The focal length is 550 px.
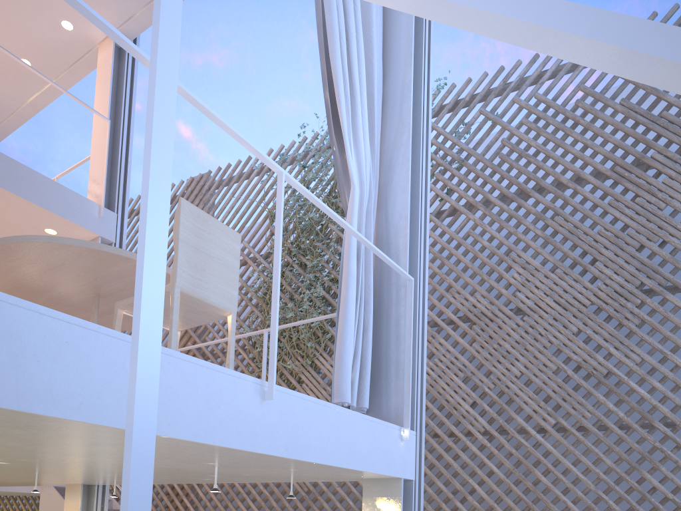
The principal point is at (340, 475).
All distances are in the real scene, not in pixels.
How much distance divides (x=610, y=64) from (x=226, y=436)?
39.1 inches

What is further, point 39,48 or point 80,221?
point 39,48

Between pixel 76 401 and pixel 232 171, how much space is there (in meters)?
4.66

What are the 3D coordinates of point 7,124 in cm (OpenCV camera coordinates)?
(-230, -242, 377)

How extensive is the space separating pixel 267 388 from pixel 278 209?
0.41 m

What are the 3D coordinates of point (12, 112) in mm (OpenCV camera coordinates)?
(-2191, -2431, 3661)

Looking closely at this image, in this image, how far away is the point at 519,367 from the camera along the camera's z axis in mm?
3384

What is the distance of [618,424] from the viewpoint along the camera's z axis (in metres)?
3.15

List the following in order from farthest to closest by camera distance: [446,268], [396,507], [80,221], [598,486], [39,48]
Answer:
[446,268], [598,486], [39,48], [80,221], [396,507]

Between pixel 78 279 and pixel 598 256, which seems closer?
pixel 78 279

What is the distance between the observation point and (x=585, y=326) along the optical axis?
3229mm

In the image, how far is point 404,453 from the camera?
1778mm

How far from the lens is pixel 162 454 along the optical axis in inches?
51.4

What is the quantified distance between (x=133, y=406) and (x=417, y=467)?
5.15 ft

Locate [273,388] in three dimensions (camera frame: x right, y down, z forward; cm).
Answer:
(-15, -19, 122)

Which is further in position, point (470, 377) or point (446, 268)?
point (446, 268)

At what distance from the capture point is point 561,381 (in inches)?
128

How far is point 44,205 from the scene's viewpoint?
268cm

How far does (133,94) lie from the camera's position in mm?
3115

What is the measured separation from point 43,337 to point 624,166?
140 inches

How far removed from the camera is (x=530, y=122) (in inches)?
137

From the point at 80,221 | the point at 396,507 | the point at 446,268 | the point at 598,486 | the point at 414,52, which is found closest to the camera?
the point at 396,507

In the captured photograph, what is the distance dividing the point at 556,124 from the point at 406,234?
237 centimetres
